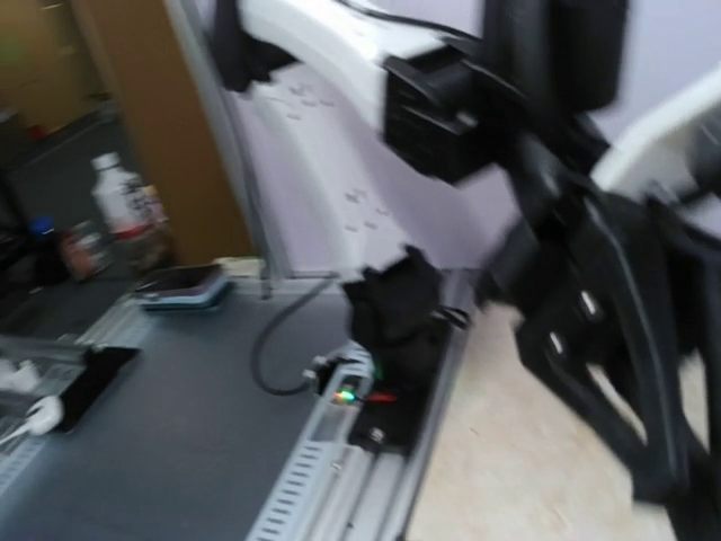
(1) Need to know if the spot at <117, 135> is further from the camera than the spot at <579, 185>.
Solution: yes
(2) Need to know if the spot at <656, 20> is further from the camera than the spot at <543, 161>.
Solution: yes
(3) Need to know if the spot at <231, 46> is further from the camera than the spot at <628, 175>.
Solution: yes
(4) How far is the spot at <474, 481> from me, looking through this camera? Give it in cm. A rough figure will do. Just the number.
Solution: 47
